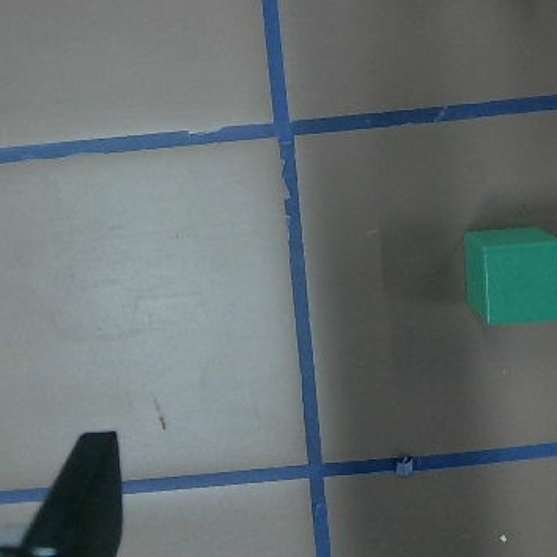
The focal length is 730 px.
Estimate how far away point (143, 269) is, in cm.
49.0
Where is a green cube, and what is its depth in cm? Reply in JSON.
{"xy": [515, 266], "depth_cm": 43.8}
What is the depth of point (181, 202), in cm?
48.4
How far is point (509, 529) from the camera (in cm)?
51.0
